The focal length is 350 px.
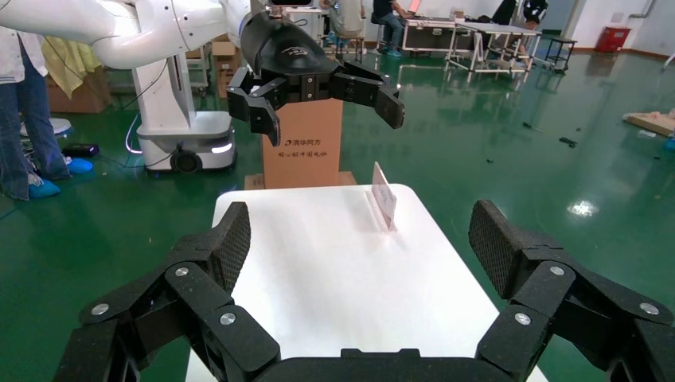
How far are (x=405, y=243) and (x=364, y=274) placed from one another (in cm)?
14.7

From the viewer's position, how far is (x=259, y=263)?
771mm

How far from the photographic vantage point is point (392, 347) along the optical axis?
612mm

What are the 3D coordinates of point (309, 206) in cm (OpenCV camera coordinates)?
(-8.5, 3.2, 96.4)

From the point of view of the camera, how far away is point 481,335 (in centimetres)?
64.3

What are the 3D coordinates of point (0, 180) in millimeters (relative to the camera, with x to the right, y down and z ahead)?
(-2017, -87, 2046)

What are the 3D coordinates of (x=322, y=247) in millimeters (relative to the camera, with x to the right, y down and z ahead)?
(-41, 124, 827)

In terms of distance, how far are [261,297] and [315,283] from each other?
11.3cm

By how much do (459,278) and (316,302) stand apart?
12.61 inches

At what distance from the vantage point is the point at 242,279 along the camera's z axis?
0.729 meters

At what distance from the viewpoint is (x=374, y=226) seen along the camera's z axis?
90.0 cm

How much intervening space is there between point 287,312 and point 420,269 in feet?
1.016

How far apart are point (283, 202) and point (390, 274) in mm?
377

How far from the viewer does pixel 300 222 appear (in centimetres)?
90.3

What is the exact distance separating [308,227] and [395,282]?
26.7 cm

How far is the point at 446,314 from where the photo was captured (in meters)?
0.677

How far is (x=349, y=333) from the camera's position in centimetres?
63.1

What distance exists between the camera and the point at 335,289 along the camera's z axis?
0.717 metres
